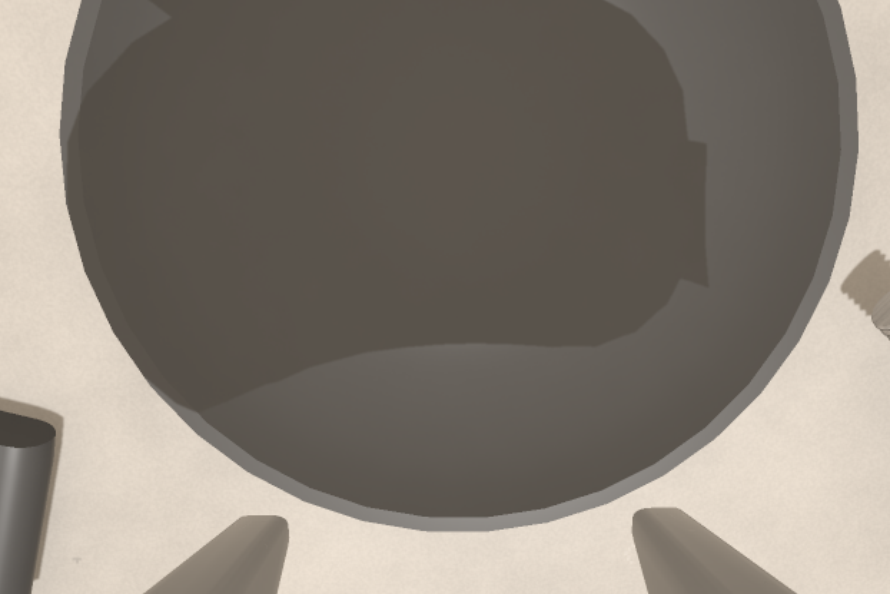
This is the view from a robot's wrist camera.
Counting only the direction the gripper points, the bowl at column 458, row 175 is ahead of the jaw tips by 6.8 centimeters.
